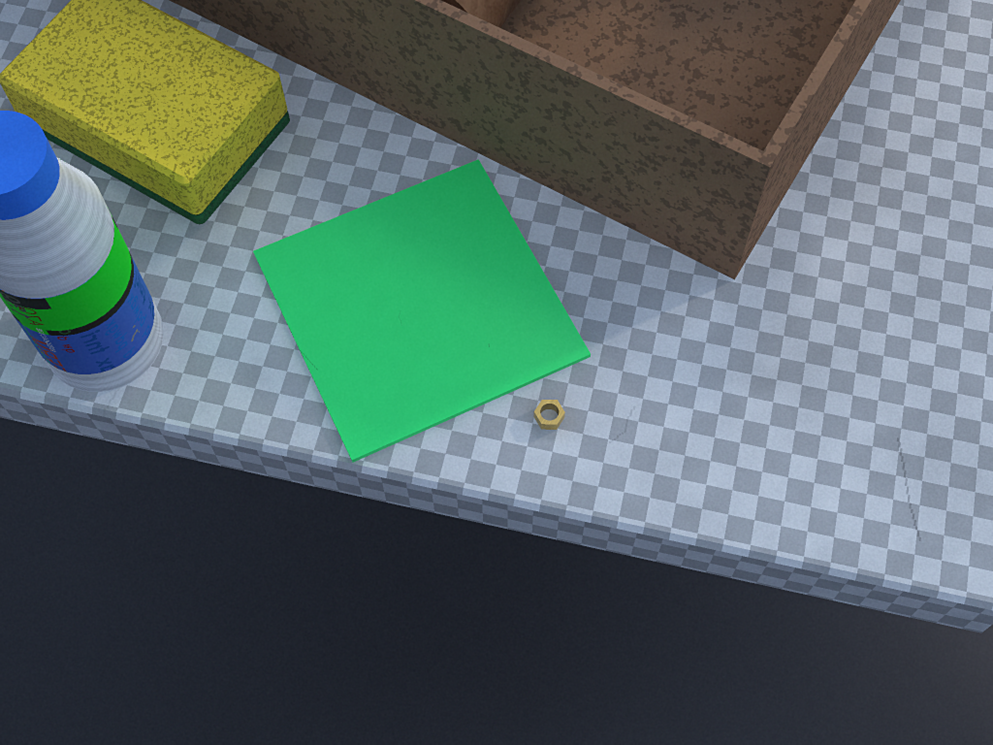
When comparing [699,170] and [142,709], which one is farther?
[142,709]

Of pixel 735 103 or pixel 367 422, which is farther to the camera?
pixel 735 103

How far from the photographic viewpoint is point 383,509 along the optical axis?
1.25 meters

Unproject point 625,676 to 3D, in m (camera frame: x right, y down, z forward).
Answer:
(0.114, 0.267, 1.186)

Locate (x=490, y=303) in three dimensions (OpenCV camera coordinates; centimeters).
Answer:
(-0.2, -2.6, 50.4)

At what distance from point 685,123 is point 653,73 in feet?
0.35

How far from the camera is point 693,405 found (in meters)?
0.49

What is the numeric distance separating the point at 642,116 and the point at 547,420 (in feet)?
0.36

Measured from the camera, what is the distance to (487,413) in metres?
0.49

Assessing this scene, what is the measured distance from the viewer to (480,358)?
0.49m

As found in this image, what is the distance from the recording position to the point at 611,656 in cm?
119.4

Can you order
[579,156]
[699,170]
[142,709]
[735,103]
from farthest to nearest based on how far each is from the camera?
[142,709] > [735,103] > [579,156] > [699,170]

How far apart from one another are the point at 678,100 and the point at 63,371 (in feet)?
0.85

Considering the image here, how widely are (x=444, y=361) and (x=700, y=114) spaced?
14.9 cm

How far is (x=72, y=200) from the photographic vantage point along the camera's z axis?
16.27 inches

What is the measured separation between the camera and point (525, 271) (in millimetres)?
510

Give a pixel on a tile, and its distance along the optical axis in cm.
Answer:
[419,308], 50.3 cm

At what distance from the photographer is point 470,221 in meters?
0.52
